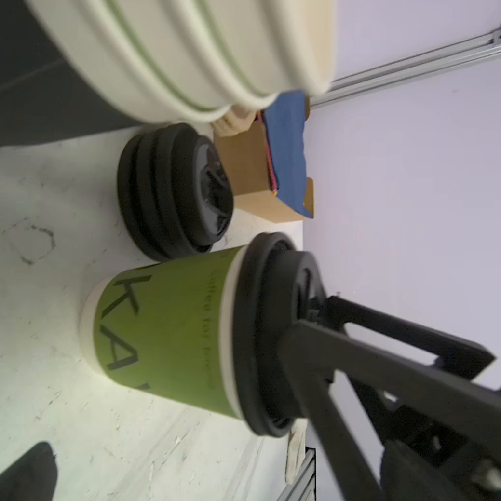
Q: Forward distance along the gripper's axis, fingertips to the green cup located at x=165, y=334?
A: 55 mm.
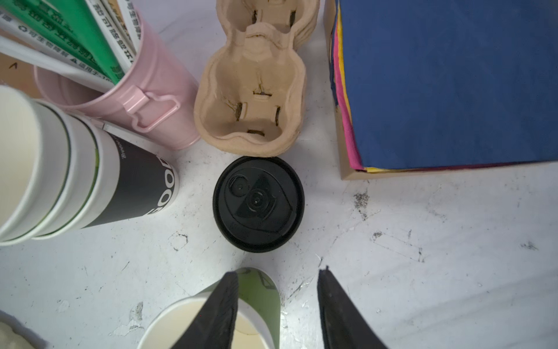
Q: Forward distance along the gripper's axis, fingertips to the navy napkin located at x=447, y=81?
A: 126 mm.
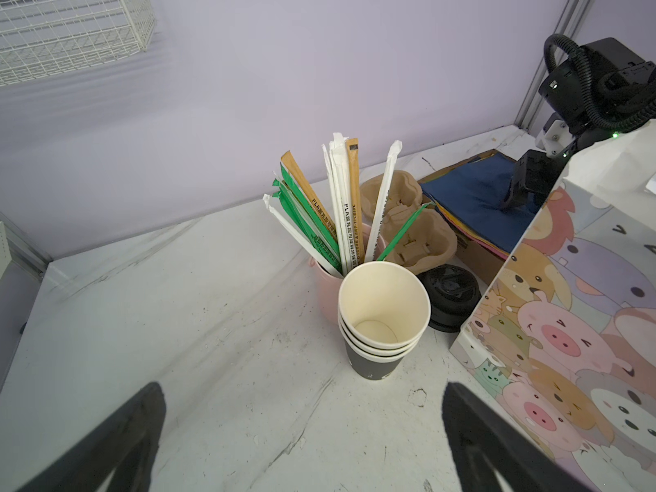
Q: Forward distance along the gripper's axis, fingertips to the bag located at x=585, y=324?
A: 90 mm.
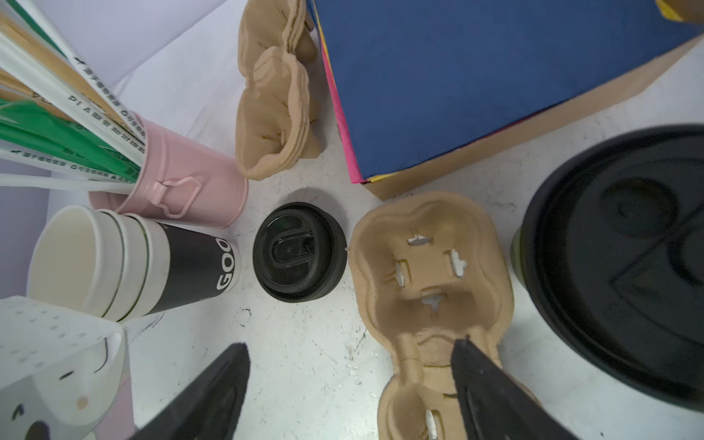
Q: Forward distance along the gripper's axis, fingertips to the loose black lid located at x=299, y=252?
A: 125 mm.
